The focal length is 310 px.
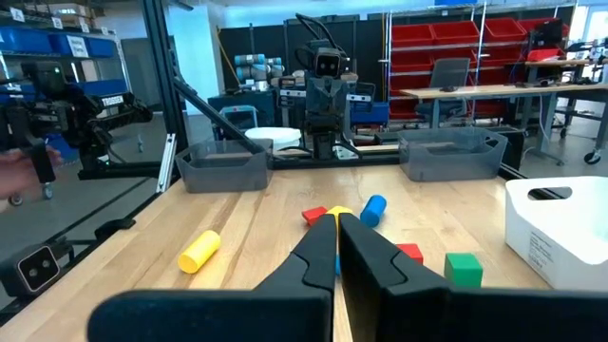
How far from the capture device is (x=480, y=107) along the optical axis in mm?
4226

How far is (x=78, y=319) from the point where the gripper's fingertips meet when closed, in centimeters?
36.4

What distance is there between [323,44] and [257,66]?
2.873 m

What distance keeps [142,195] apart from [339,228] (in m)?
0.767

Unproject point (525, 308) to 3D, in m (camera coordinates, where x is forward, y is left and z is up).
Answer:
(0.035, -0.026, -0.016)

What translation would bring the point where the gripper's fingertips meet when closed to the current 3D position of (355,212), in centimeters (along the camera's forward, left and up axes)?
(42.0, -7.7, -4.8)

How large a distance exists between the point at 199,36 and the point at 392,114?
2920 millimetres

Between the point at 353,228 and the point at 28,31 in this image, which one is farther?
the point at 28,31

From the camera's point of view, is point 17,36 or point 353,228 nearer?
point 353,228

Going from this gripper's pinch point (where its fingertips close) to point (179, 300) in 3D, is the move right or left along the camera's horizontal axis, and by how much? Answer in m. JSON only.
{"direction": "left", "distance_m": 0.025}

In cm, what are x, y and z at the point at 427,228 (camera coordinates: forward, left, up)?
(46.3, -18.6, -8.3)

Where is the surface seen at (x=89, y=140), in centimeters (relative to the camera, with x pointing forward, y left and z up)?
(76.7, 54.1, 8.4)

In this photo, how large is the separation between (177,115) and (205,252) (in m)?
0.445

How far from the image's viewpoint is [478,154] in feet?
1.993

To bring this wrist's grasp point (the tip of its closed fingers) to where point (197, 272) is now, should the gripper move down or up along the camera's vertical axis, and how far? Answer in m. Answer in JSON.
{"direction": "down", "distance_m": 0.110}

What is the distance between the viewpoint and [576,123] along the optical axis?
4079 millimetres

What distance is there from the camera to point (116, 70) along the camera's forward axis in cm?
429.3

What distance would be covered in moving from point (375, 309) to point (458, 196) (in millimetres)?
569

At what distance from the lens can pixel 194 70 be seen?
4377mm

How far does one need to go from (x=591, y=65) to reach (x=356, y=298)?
4996 millimetres

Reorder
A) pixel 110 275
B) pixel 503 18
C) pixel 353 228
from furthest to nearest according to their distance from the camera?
pixel 503 18 → pixel 110 275 → pixel 353 228

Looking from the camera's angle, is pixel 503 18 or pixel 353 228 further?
pixel 503 18

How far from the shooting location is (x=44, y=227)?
7.882 ft

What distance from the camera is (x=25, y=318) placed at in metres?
0.336

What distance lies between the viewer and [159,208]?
1.948 ft

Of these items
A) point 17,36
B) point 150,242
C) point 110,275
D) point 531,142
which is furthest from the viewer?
point 531,142

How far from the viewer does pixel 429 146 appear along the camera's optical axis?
75.0 centimetres
